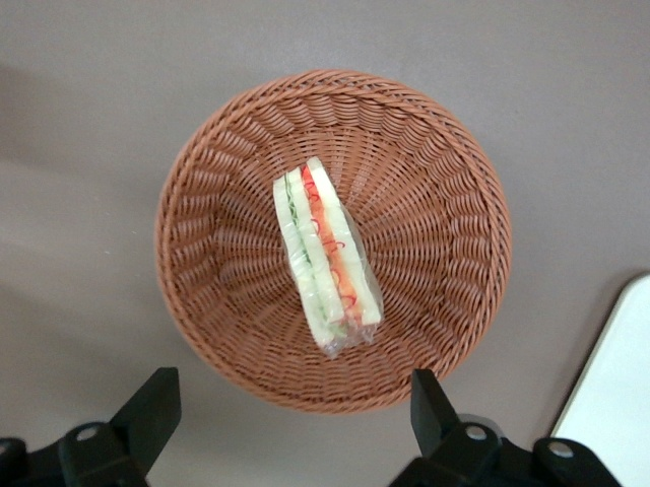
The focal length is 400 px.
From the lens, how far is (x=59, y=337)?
0.41 meters

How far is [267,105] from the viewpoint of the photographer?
30.0 cm

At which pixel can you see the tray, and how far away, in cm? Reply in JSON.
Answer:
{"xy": [620, 407], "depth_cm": 40.8}

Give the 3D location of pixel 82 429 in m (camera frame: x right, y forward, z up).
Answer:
(-0.066, 0.105, -0.049)

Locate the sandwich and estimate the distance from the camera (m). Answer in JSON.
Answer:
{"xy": [325, 260], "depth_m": 0.280}

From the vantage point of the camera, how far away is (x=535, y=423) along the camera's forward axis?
0.42 meters

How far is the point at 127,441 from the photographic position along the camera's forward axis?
0.11m

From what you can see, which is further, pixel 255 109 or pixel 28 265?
pixel 28 265

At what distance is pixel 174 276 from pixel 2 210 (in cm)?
19.5

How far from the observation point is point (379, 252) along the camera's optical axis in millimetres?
362

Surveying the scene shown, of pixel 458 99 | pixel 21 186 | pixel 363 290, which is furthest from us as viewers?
pixel 21 186

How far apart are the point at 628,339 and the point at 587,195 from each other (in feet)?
0.51

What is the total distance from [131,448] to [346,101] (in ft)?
0.87

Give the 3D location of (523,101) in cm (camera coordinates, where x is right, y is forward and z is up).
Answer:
(17.1, 34.1, 12.8)

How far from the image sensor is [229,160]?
335 millimetres

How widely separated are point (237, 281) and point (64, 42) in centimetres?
25.6

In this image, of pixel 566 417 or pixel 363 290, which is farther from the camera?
pixel 566 417

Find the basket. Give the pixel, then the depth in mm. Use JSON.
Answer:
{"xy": [212, 183], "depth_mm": 340}

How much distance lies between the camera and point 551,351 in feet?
1.31

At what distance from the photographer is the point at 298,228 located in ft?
0.98
